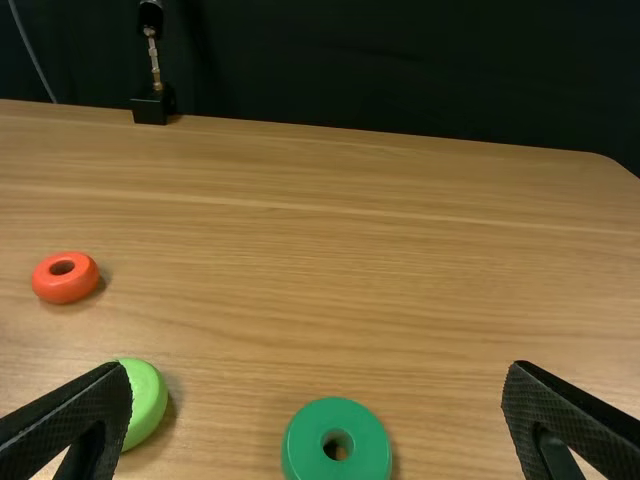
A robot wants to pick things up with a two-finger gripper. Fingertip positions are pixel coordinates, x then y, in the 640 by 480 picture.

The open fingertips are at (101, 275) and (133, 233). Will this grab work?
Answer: No

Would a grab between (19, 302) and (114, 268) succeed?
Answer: Yes

